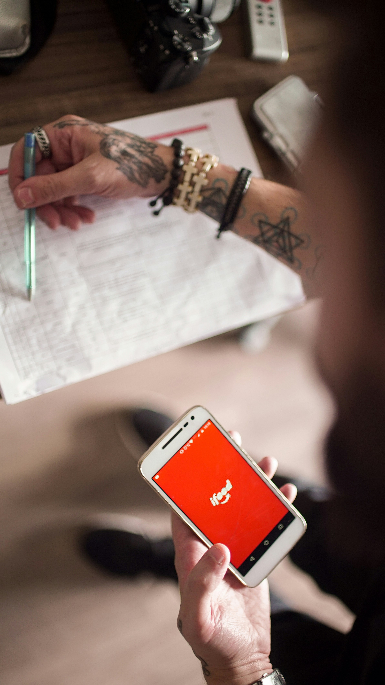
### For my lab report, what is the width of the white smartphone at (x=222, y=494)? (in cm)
Close to 7.2cm.

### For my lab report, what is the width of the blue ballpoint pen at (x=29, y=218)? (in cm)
Close to 0.9cm.

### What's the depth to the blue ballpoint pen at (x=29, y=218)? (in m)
Approximately 0.382m.

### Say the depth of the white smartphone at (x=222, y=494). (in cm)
Depth: 38.1cm.

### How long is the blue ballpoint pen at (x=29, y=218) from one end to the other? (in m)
Roughly 0.133m at its longest.

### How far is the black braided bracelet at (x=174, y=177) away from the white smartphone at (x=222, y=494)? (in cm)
Roughly 27.1cm in a straight line.

